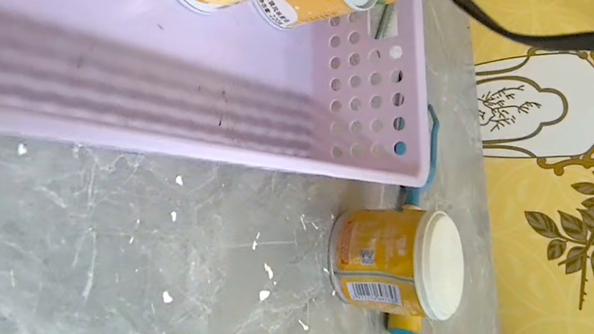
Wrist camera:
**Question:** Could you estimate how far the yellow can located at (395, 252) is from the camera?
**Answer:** 36.5 centimeters

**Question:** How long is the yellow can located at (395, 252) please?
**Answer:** 9.1 centimeters

